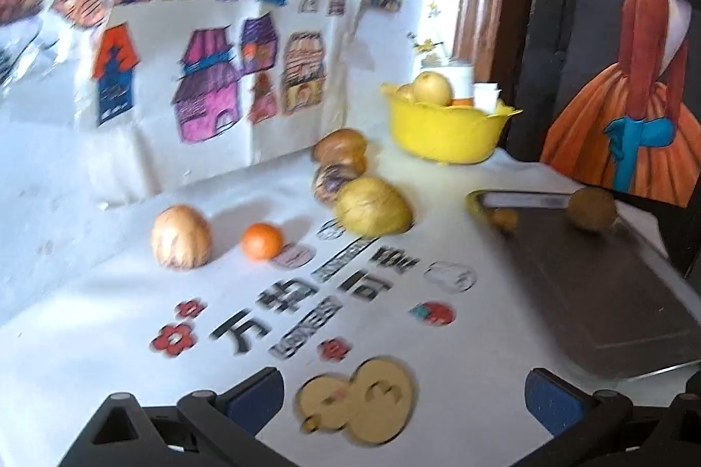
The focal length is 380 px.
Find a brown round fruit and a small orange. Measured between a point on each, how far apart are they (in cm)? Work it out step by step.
Brown round fruit: pixel (592, 207), depth ~ 38.8 cm
Small orange: pixel (263, 242), depth ~ 28.2 cm
Offset across the image ~ 32.9 cm
Depth offset = 38.8 - 28.2 = 10.6 cm
Distance = sqrt(offset across the image**2 + depth offset**2) = sqrt(32.9**2 + 10.6**2) = 34.6 cm
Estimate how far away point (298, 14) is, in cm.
34.0
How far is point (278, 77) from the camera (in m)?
0.360
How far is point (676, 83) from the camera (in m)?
0.732
